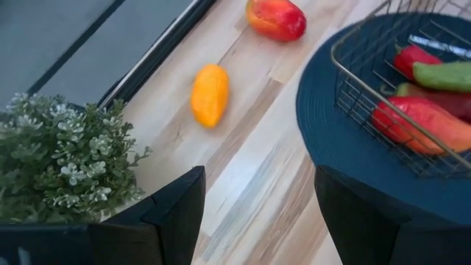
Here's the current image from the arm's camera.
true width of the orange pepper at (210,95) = 0.058 meters
